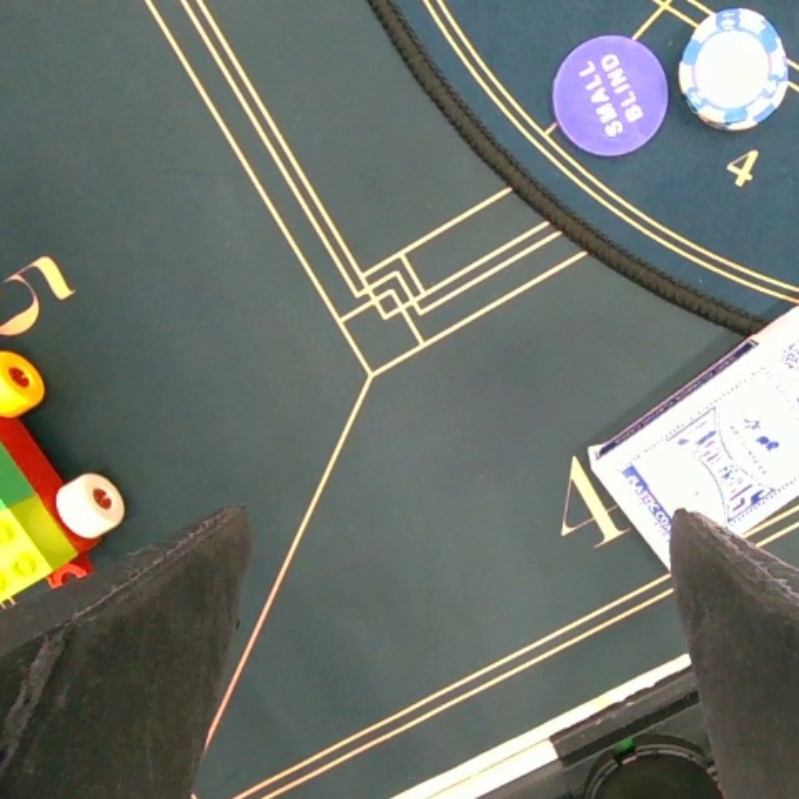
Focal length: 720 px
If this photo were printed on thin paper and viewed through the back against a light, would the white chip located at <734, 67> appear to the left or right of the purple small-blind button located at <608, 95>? left
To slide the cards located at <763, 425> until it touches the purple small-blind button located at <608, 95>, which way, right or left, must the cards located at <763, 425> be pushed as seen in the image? left
